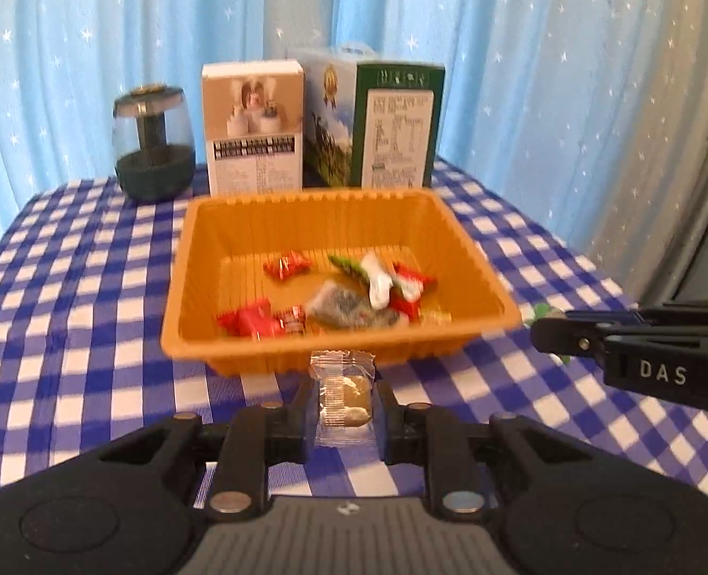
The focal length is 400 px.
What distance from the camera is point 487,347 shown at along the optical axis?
35.5 cm

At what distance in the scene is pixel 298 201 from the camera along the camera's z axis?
0.408 meters

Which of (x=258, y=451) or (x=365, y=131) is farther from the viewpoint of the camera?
(x=365, y=131)

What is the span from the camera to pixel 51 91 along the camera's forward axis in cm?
61.2

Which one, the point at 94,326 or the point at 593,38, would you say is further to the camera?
the point at 593,38

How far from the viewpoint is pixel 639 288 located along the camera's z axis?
107.1 centimetres

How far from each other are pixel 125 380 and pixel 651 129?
1302mm

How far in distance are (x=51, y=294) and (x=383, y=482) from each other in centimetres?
39.1

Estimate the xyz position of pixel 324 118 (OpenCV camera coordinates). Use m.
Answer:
(-0.040, -0.233, 0.512)

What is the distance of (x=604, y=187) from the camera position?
0.966 meters

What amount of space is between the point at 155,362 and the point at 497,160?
2.750 feet

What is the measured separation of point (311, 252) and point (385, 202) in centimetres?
9.8

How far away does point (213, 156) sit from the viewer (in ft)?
1.602

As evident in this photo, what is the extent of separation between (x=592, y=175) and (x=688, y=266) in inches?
20.16

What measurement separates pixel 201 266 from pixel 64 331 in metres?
0.160

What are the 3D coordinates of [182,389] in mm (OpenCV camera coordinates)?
(-137, 82, 290)

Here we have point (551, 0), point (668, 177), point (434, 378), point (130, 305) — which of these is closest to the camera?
point (434, 378)

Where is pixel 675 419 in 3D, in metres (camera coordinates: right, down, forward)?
(0.323, 0.131, 0.284)

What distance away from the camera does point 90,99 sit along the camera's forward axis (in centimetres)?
65.0

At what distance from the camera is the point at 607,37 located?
2.119 feet

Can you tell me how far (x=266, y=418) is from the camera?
0.093 meters

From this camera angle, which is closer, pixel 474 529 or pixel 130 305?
pixel 474 529

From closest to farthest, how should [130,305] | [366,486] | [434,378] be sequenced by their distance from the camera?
[366,486] → [434,378] → [130,305]
